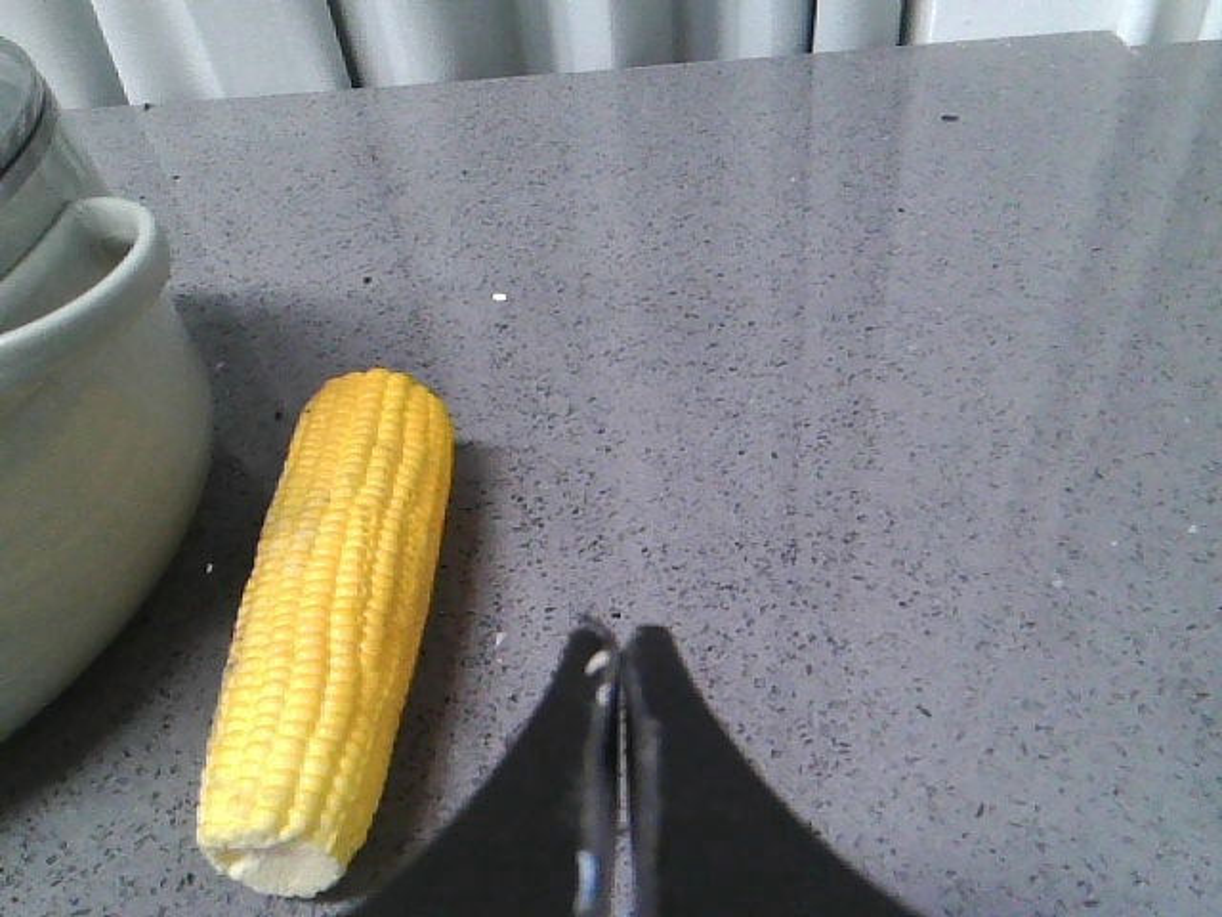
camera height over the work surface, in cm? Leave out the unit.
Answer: 23.0
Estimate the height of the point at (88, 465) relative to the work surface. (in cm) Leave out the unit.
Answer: 7.1
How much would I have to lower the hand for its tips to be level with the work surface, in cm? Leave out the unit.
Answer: 12.8
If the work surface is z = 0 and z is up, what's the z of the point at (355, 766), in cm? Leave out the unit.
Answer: 3.1
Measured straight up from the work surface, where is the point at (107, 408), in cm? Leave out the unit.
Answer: 7.8
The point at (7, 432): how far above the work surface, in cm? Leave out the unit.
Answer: 9.5
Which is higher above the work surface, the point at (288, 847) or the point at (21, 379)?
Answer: point at (21, 379)
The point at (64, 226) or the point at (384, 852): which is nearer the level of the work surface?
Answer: point at (384, 852)
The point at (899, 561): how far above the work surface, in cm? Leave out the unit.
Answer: 0.0
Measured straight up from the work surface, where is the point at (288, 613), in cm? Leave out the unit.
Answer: 4.7
